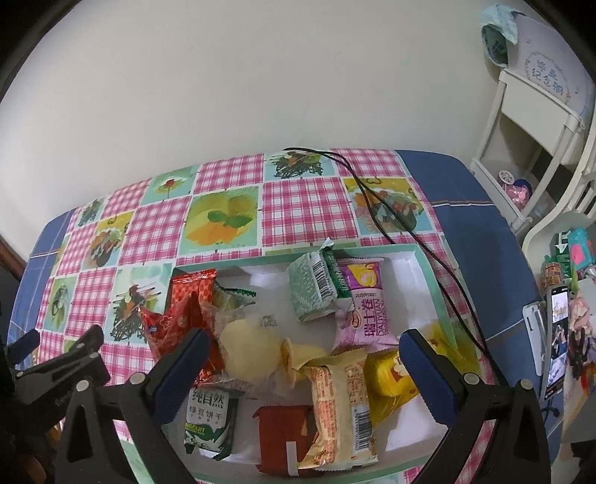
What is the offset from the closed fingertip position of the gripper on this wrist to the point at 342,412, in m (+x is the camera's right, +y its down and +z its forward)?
(0.026, 0.065, 0.000)

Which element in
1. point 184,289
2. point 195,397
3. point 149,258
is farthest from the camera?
point 149,258

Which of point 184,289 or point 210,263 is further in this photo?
point 210,263

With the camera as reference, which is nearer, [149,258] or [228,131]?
[149,258]

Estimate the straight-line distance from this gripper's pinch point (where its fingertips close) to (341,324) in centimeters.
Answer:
8.2

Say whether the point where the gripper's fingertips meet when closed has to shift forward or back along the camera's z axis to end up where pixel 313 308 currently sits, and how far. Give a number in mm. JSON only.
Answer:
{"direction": "forward", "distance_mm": 74}

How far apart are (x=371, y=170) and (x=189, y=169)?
1.099ft

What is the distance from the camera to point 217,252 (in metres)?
0.279

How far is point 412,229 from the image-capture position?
286 mm

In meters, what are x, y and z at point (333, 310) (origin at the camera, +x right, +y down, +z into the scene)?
(0.028, 0.044, 0.204)

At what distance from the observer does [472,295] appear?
0.760 ft

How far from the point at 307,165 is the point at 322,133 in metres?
0.083

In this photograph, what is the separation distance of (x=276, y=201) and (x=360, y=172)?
0.151 meters

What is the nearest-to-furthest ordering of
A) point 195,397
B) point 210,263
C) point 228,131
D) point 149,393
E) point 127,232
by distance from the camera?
point 149,393, point 195,397, point 210,263, point 127,232, point 228,131

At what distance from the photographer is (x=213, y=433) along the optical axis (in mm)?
147

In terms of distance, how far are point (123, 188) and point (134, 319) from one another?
13.10 inches

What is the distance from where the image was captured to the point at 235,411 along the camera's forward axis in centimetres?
17.7

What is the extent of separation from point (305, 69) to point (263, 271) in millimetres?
332

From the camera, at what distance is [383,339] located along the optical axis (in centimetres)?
18.4

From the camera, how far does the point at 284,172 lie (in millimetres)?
352

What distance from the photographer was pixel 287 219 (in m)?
0.299

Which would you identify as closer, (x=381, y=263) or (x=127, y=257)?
(x=381, y=263)

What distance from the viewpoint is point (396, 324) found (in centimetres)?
22.0

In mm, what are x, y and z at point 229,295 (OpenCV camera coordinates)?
(-75, 34, 227)

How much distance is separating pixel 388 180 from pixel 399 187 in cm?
2.2

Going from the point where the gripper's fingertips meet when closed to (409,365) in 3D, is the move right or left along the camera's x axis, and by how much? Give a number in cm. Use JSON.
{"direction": "right", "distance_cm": 4.8}

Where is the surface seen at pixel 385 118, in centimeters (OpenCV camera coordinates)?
(15.9, -27.6, 35.6)
